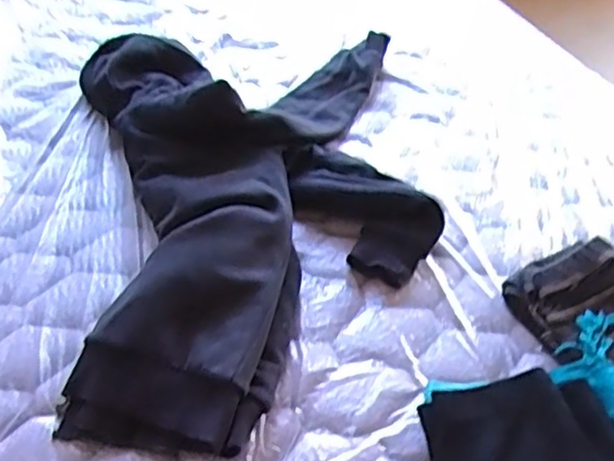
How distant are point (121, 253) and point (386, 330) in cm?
40.2

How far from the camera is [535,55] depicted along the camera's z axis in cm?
129.9

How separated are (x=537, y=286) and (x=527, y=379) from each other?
14.5 cm

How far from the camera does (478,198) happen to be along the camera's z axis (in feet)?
3.36

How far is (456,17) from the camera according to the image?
1428mm

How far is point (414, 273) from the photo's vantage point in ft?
3.00

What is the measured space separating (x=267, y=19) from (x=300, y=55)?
0.497 ft

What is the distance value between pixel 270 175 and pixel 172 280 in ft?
0.83

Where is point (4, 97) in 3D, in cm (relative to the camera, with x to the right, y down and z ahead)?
(-57.2, -25.2, 120.8)

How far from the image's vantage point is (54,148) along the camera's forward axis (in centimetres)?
111.7

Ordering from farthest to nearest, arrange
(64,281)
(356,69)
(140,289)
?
(356,69)
(64,281)
(140,289)

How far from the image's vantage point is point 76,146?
1.12 meters

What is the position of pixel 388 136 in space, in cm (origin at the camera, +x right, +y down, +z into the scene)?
(14.4, -16.6, 114.2)

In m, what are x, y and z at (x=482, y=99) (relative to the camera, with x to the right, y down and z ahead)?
(0.326, -0.243, 1.207)

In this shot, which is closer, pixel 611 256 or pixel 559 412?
pixel 559 412

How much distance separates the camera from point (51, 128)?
1162mm

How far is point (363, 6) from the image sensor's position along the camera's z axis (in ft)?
4.80

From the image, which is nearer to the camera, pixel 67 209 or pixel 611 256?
pixel 611 256

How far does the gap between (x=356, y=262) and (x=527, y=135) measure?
1.400 ft

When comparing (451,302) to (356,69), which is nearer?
(451,302)

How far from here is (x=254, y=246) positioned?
32.53 inches

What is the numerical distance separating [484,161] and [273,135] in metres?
0.35

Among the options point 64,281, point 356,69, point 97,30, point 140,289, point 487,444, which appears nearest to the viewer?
point 487,444
